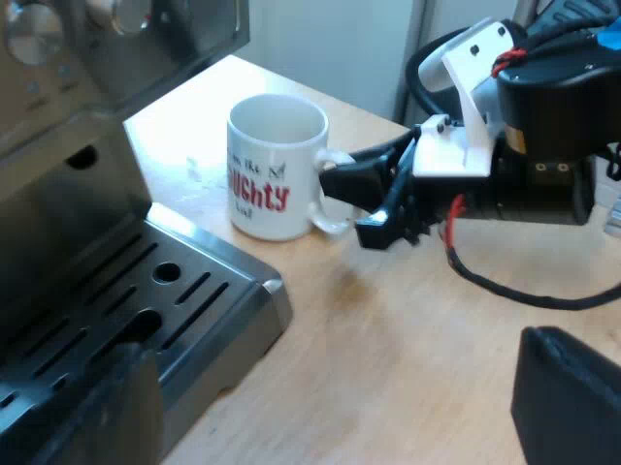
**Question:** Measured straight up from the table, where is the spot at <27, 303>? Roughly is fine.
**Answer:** Around 60 millimeters.

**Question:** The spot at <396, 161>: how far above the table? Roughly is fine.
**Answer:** Around 107 millimeters.

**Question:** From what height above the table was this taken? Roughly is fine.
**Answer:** Around 368 millimeters.

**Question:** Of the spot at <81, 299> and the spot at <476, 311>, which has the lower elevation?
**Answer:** The spot at <476, 311>.

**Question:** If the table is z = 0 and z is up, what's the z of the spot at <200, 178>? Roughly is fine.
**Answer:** Around 0 millimeters.

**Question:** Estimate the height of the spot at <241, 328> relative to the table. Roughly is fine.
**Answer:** Around 52 millimeters.

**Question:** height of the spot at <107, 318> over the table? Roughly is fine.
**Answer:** Around 56 millimeters.

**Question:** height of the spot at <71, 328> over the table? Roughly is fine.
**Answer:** Around 57 millimeters.

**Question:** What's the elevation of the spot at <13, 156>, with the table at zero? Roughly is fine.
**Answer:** Around 238 millimeters.

